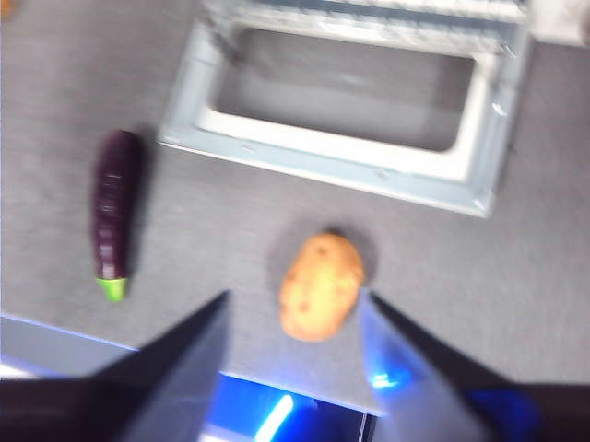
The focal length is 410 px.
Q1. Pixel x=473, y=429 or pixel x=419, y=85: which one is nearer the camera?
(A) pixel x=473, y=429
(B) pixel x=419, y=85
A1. A

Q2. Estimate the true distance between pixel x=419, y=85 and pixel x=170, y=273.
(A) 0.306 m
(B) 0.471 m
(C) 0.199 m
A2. A

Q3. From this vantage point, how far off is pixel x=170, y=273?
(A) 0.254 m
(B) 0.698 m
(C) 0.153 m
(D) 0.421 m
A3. D

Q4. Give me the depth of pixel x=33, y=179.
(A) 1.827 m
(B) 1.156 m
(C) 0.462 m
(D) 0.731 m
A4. C

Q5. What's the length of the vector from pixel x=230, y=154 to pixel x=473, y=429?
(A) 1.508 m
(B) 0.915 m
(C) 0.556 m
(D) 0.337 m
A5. D

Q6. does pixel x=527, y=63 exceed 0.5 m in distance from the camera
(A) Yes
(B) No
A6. B

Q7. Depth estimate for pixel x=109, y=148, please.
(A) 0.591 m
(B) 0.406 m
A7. B

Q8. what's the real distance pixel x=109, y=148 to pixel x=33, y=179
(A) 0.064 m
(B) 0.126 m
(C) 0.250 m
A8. B

